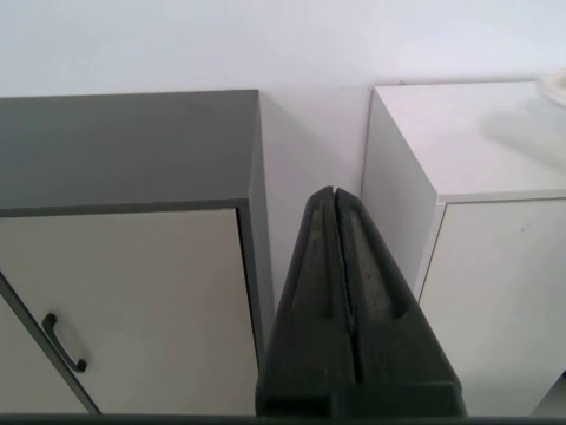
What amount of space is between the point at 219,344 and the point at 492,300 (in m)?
0.34

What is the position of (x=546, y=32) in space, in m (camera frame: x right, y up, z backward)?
(0.373, 0.254, -0.518)

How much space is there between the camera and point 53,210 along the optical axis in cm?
35.2

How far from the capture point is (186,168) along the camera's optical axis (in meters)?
0.39

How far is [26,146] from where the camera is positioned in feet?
1.45

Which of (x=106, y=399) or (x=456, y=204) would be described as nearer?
(x=456, y=204)

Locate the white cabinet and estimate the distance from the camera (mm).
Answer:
(493, 141), 420 mm

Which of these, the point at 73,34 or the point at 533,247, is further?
the point at 73,34

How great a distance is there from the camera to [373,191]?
0.59 metres

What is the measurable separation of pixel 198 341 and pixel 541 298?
16.49 inches

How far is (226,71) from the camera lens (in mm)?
551

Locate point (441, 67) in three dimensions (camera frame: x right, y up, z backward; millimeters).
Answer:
(233, 211, -548)

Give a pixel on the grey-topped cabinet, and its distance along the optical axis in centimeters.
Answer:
(92,149), 43.1 centimeters

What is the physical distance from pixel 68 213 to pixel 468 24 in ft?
1.78

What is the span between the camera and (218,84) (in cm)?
56.1

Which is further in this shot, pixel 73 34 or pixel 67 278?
pixel 73 34

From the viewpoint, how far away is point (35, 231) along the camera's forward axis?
1.196 feet

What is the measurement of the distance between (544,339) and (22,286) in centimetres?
63.1

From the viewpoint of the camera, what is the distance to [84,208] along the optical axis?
1.153 feet
